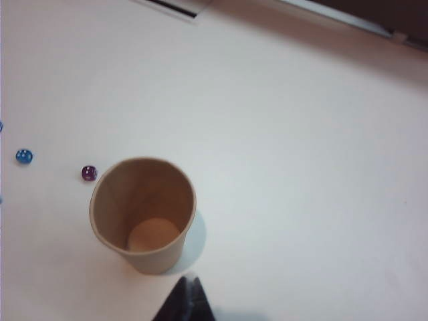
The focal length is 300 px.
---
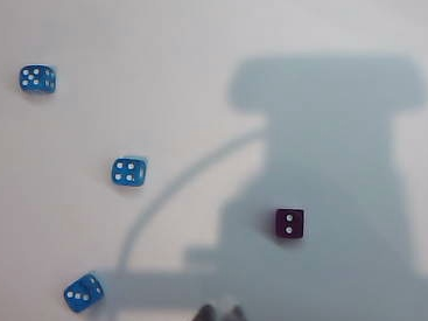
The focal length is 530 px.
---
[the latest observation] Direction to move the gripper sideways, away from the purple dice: left.
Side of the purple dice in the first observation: left.
